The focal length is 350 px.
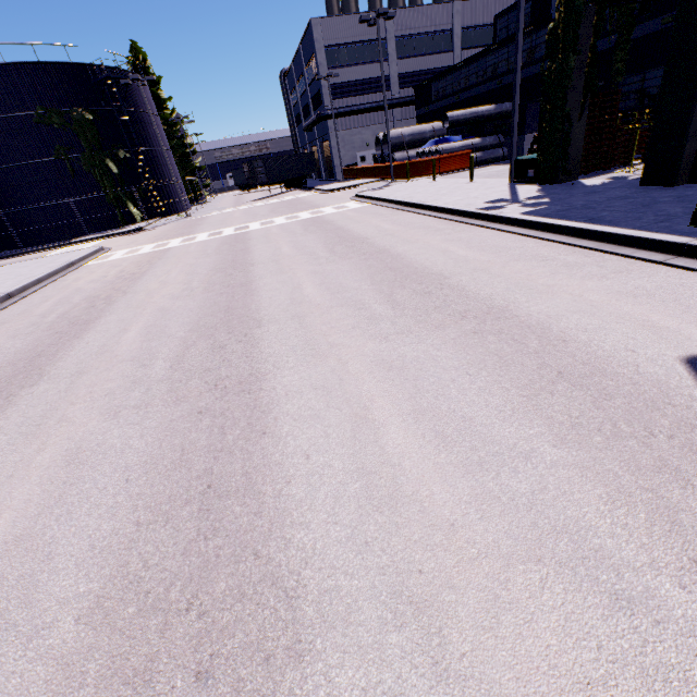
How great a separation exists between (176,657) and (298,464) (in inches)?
59.2

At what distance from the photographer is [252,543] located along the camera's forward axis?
262 cm

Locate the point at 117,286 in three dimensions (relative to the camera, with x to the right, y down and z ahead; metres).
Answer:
(-7.45, -1.98, 11.22)

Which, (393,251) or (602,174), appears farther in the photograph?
(602,174)

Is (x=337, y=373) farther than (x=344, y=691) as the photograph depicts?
Yes

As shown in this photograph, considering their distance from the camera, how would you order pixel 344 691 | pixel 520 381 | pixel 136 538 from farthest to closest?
pixel 520 381 → pixel 136 538 → pixel 344 691

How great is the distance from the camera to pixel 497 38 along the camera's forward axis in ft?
96.7

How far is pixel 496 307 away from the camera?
17.8 feet

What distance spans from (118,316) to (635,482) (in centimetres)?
974

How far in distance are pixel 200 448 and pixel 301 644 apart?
2194mm

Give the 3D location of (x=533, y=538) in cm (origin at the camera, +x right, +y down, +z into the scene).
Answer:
(123, 127, 232)

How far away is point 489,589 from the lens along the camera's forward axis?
2105 millimetres

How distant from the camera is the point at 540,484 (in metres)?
2.66

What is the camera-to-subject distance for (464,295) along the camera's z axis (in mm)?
6027

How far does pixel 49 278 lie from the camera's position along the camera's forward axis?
1445 cm

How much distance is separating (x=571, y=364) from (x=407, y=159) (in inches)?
1269

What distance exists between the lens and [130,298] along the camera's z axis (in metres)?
9.61

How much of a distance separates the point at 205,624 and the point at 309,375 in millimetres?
2792

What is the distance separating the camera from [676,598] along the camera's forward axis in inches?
75.7

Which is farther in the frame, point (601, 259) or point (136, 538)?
point (601, 259)

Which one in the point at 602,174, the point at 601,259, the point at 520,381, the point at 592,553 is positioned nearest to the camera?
the point at 592,553

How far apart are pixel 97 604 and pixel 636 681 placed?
3213 mm

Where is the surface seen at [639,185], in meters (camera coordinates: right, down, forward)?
(8.55, -4.78, 10.23)
